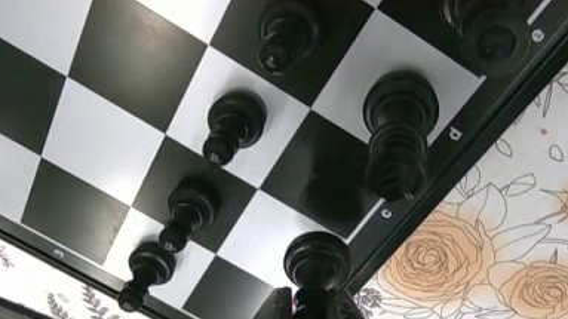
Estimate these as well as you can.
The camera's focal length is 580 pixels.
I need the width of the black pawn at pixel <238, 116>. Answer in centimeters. Roughly 1.4 centimeters
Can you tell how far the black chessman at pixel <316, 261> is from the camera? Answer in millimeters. Roughly 163 millimeters
